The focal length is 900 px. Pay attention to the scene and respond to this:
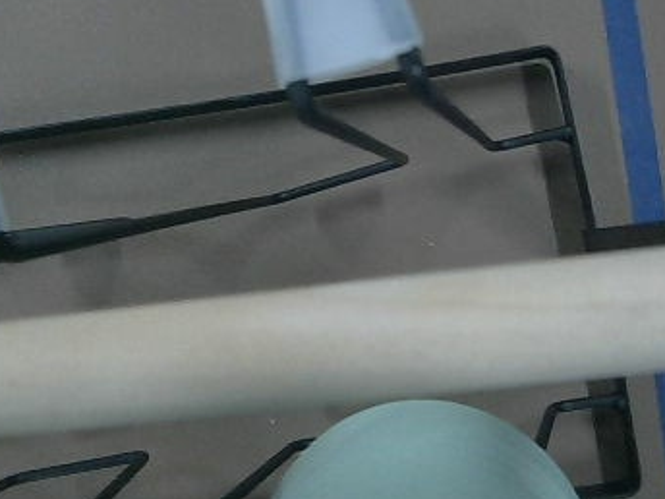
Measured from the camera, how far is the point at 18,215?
0.300 m

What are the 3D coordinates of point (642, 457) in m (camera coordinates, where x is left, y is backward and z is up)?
(-0.092, -0.268, -0.061)

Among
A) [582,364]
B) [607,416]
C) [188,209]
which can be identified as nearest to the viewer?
[582,364]

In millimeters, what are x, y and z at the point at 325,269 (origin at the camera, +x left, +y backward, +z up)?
(2, -282, -6)

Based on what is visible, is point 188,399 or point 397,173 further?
point 397,173

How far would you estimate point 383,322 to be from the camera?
10.2 centimetres

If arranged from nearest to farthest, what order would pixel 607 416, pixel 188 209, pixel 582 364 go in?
pixel 582 364 < pixel 607 416 < pixel 188 209

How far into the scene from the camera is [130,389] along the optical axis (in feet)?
0.349

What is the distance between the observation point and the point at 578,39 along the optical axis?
27.1 centimetres

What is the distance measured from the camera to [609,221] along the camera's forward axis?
269 mm

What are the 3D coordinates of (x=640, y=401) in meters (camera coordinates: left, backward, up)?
(-0.092, -0.268, -0.045)

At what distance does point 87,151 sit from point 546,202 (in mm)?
148

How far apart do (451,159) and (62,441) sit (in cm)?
15.3

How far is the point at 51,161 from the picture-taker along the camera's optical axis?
29.8 centimetres

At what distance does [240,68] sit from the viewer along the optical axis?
28.8cm

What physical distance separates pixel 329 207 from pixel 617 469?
117 mm

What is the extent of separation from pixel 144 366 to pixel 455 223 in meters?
0.182

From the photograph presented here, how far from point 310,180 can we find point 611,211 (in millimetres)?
94

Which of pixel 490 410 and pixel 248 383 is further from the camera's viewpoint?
pixel 490 410

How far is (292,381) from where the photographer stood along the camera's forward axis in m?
0.104

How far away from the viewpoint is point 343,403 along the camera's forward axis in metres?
0.107
